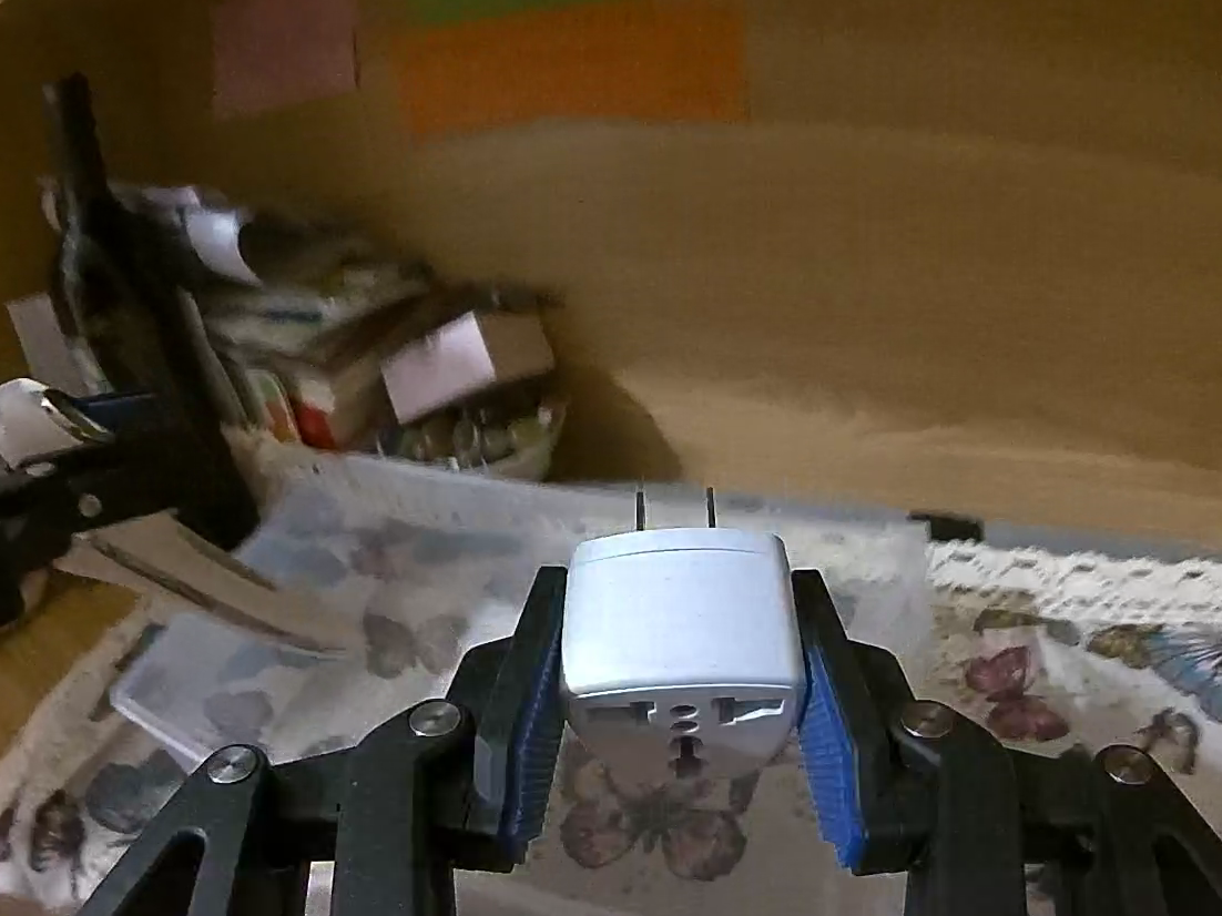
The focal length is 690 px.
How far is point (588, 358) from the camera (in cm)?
40.2
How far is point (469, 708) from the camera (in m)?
0.08
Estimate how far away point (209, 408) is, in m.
0.33
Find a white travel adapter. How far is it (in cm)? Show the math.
Location: (682, 648)
Edges: (562, 662), (801, 645)
Size in pixels = sqrt((801 - 562)^2 + (662 - 645)^2) = 240 px
Physical size ≈ 3.5 cm
Depth = focal length * physical size / size in pixels = 690 * 3.5 / 240 = 10.1 cm
